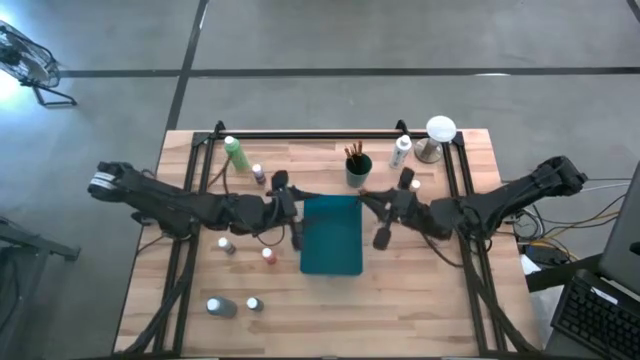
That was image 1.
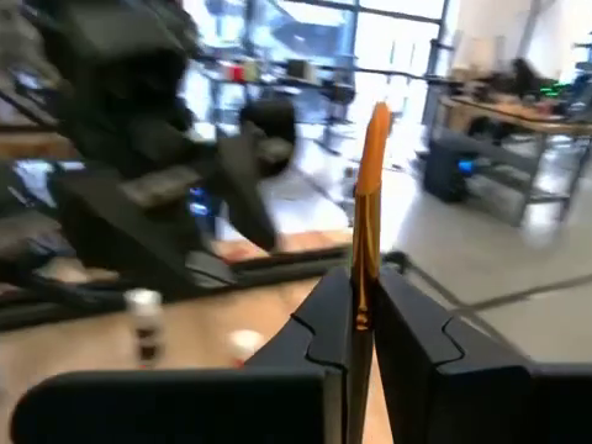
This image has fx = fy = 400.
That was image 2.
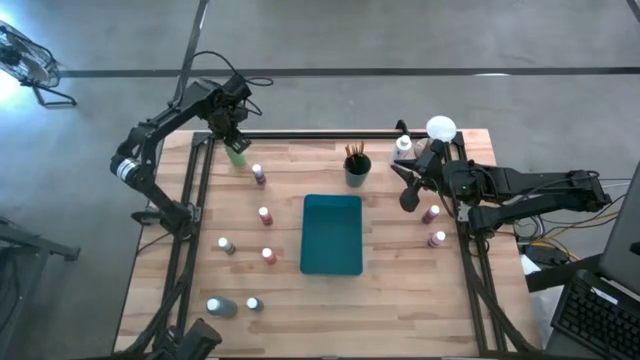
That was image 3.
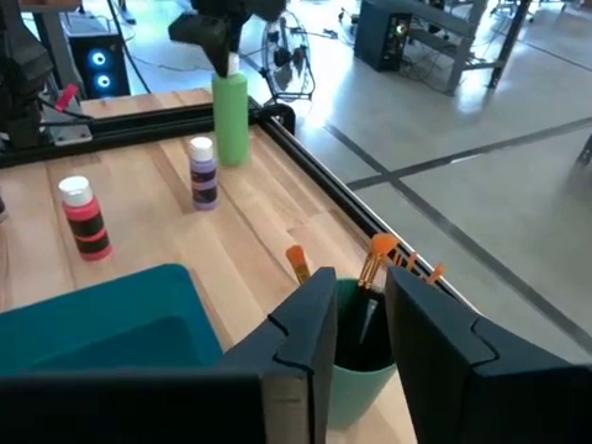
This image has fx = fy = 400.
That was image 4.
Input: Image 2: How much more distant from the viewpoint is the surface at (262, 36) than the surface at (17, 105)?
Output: 3.0 m.
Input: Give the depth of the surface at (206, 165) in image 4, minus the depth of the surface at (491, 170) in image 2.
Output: -2.9 m.
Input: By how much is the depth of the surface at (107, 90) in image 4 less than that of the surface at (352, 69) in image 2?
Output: 2.6 m.
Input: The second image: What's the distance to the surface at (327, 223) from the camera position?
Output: 2.9 m.
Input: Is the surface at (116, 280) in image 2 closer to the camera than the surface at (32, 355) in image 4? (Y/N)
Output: N.
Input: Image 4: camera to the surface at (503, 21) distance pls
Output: 3.4 m.
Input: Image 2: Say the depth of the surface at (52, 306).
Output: 0.6 m.
